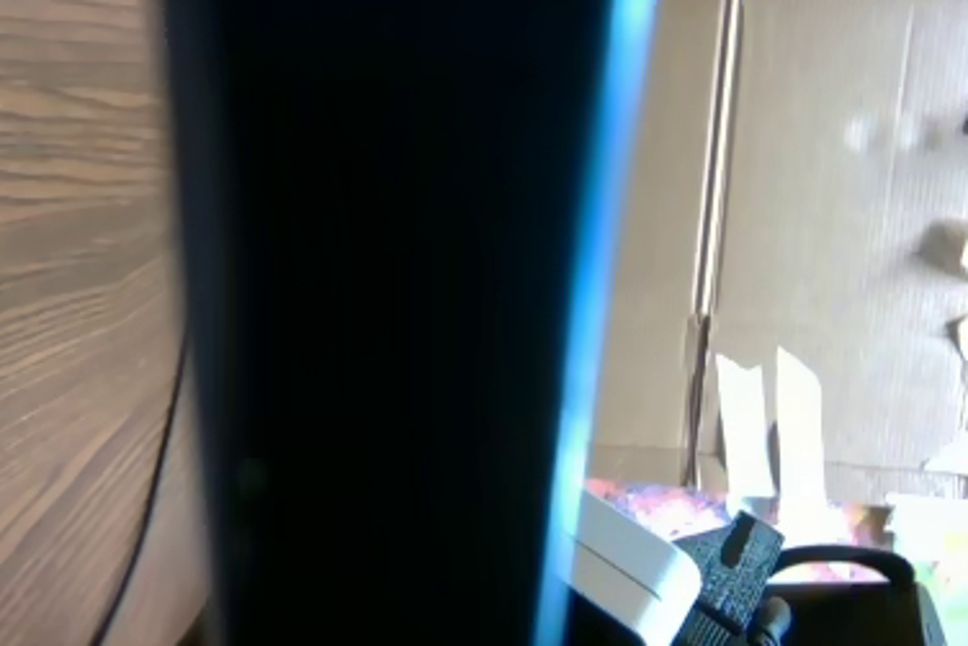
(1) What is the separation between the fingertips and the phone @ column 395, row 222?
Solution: 0.050 metres
